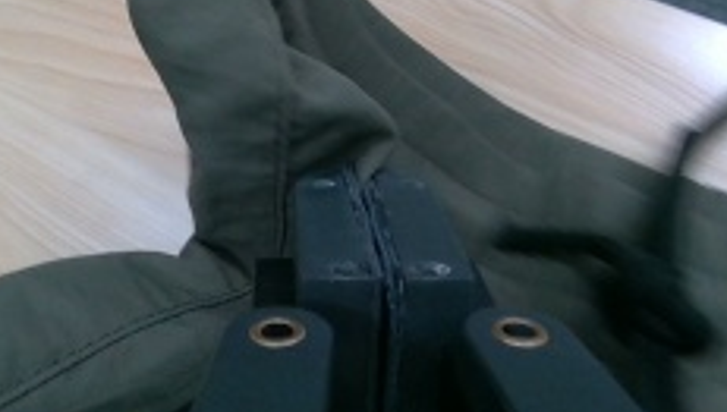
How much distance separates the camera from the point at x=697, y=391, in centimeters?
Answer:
about 18.2 cm
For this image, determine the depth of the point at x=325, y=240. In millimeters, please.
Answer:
about 89 mm
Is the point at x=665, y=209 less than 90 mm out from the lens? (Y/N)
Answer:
N
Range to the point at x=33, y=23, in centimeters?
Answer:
about 25.4 cm
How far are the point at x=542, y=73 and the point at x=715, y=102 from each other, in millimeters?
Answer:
about 53 mm
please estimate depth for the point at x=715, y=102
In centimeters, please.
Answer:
about 22.4 cm
